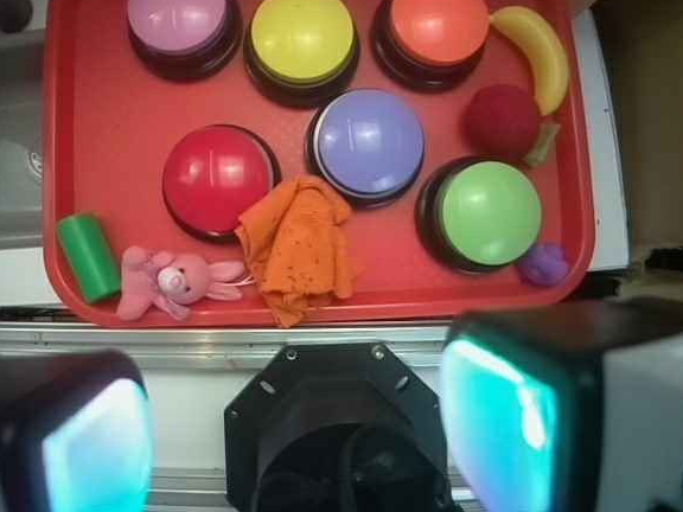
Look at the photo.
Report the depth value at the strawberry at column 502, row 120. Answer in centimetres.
25.9 cm
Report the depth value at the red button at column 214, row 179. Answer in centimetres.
26.6 cm
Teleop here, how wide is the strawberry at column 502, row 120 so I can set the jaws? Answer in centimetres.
6.4 cm
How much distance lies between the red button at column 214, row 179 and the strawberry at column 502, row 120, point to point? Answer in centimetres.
20.0 cm
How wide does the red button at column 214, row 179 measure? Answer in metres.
0.068 m
